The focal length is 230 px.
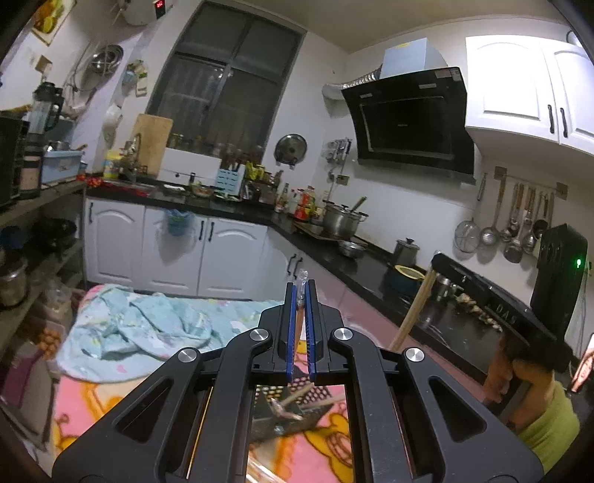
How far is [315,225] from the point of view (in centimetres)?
149.6

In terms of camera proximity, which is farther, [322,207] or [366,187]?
[322,207]

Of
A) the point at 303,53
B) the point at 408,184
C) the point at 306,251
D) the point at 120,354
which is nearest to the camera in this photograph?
the point at 120,354

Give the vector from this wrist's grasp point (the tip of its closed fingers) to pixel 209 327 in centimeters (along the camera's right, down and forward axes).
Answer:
(-22.6, 20.0, 39.6)

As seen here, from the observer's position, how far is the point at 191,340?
17.79 inches

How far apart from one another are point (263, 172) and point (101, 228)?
1345 mm

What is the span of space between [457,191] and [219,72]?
210.5 cm

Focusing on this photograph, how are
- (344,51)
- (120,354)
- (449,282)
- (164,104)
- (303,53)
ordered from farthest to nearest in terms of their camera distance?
(344,51) → (303,53) → (164,104) → (449,282) → (120,354)

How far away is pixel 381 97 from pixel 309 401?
1444 mm

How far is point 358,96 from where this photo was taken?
1.255 meters

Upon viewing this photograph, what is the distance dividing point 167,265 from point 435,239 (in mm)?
1606

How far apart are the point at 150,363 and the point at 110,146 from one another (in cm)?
175.7

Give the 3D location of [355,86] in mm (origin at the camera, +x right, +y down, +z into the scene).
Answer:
(373, -956, 1196)

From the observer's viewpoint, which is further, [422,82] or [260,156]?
[260,156]

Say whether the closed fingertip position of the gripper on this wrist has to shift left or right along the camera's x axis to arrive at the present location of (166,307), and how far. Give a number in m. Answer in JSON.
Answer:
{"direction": "left", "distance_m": 0.348}

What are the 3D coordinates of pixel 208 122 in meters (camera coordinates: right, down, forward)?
(-0.770, -0.999, 1.719)

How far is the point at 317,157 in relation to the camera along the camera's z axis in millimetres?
2127

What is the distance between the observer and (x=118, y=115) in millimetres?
1094

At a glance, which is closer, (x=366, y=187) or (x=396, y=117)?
(x=396, y=117)

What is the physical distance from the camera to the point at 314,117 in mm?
2000

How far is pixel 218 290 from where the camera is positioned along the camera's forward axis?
5.022 ft

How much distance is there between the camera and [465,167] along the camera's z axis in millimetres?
857

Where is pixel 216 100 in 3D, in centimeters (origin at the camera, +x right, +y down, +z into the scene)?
(-71.6, -120.6, 168.6)

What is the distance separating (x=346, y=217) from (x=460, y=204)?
66.3 centimetres

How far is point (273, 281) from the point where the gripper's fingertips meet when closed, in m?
1.309

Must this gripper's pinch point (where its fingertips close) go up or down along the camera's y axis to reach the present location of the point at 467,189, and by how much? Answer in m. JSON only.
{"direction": "up", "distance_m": 0.279}

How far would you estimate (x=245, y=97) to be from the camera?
178.2 centimetres
